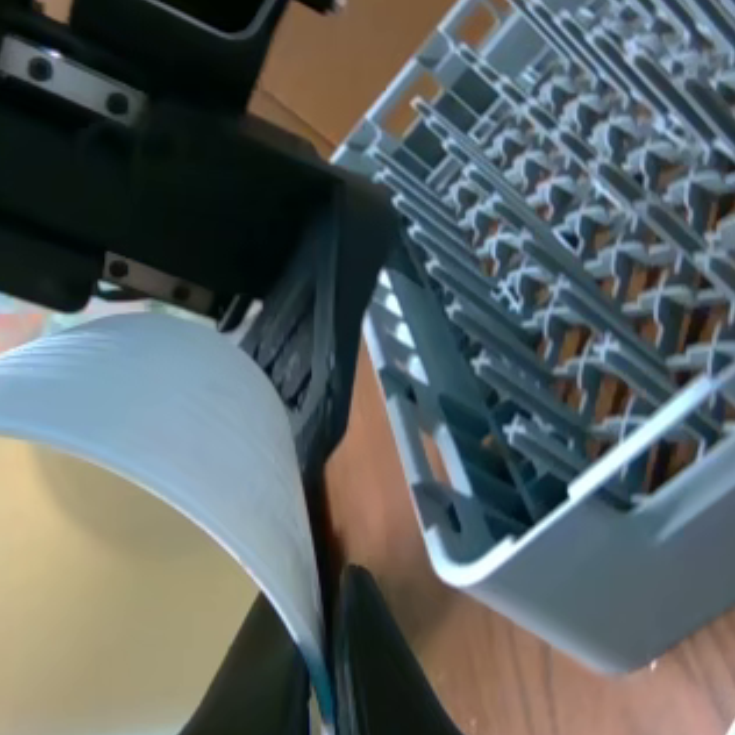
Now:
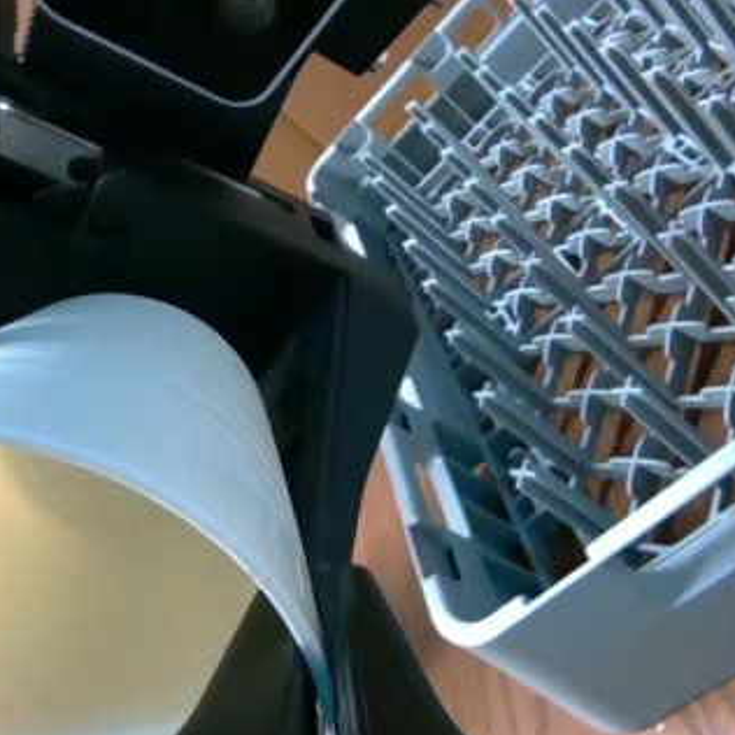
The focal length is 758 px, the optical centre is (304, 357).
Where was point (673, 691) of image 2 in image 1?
[664, 631]
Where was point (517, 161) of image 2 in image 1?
[519, 150]
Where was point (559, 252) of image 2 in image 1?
[558, 232]
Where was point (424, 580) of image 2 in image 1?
[425, 531]
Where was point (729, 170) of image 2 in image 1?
[714, 146]
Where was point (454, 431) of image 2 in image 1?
[461, 404]
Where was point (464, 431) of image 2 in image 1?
[471, 404]
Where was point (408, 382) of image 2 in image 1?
[416, 359]
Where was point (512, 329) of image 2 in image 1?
[516, 307]
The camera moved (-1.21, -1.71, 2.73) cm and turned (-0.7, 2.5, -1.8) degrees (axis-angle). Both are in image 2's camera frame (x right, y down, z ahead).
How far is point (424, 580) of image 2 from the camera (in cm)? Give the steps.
Same point in image 1: (425, 531)
Lens distortion: small
Without the rotation = (425, 531) rotated by (0.7, -2.5, 1.8) degrees = (386, 523)
Disparity in y = 523 - 580 = -57 px
Pixels from centre = 523 - 357 = 166 px
Depth = (focal length * move down - pixels from centre * move ahead) / disparity = (758 * (-1.71) - 166 * 2.73) / (-57) = (-1296.18 - 453.18) / (-57) = -1749.36 / (-57) = 30.7 cm
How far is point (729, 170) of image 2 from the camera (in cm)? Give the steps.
Same point in image 1: (714, 146)
Lens distortion: small
Without the rotation = (714, 146) rotated by (0.7, -2.5, 1.8) degrees = (680, 153)
Disparity in x = 680 - 729 = -49 px
Pixels from centre = 680 - 304 = 376 px
Depth = (focal length * move right - pixels from centre * move ahead) / disparity = (758 * (-1.21) - 376 * 2.73) / (-49) = (-917.18 - 1026.48) / (-49) = -1943.66 / (-49) = 39.7 cm
